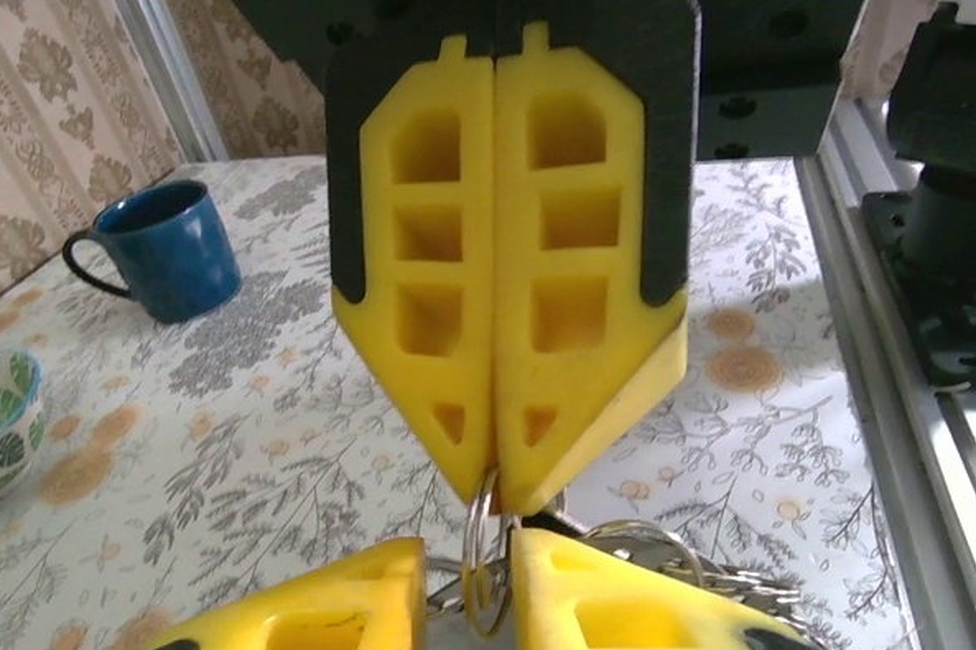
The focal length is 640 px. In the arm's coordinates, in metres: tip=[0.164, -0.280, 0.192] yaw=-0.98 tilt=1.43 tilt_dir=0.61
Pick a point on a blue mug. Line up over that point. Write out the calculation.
Blue mug: at (163, 234)
Going straight down, the gripper lands at: (468, 564)
Error right in the image ~ -0.232 m
Error up in the image ~ 0.361 m
Image right, in the arm's axes = (cos(yaw), sin(yaw)) = (cos(-0.98), sin(-0.98)) = (0.557, -0.830)
Image up, in the arm's axes = (-sin(yaw), cos(yaw)) = (0.830, 0.557)
Move = error right * image right + error up * image up = -0.232 * (0.557, -0.830) + 0.361 * (0.830, 0.557) = (0.170, 0.394) m
Goal = tip + move = (0.164, -0.280) + (0.170, 0.394) = (0.334, 0.114) m
Distance to move = sqrt(0.170**2 + 0.394**2) = 0.429 m
Lined up already (within 0.02 m)? 0.429 >= 0.02, so no
